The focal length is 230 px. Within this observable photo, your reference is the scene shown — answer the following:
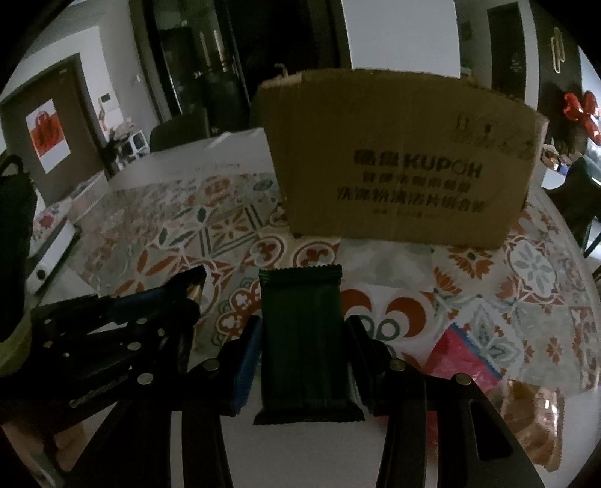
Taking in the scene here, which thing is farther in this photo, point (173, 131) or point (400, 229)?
point (173, 131)

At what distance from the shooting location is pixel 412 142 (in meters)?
0.132

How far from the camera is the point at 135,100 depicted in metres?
1.227

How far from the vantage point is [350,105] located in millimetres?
124

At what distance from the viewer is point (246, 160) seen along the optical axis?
41.6 cm

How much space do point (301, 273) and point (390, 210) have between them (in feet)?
0.328

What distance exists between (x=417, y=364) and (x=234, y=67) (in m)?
1.712

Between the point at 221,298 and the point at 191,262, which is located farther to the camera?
the point at 191,262

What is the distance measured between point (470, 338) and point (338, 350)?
0.113 metres

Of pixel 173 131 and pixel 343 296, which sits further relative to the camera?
pixel 173 131

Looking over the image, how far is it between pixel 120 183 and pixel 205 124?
14.55 inches

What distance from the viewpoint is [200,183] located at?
38.3 centimetres

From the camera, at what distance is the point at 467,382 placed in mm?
60

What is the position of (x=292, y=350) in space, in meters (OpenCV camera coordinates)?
(-0.006, 0.046, 0.111)

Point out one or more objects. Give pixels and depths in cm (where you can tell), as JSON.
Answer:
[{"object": "orange-brown packet", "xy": [533, 417]}, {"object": "dark green snack packet", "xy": [304, 338], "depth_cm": 11.4}, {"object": "red snack packet", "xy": [462, 357], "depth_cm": 11.0}, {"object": "brown cardboard box", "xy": [398, 158], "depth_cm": 14.5}]

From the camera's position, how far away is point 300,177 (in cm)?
17.9

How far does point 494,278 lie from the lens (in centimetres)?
16.1

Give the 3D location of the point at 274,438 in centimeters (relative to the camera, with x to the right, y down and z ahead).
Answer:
(-1.9, 11.5, 11.4)
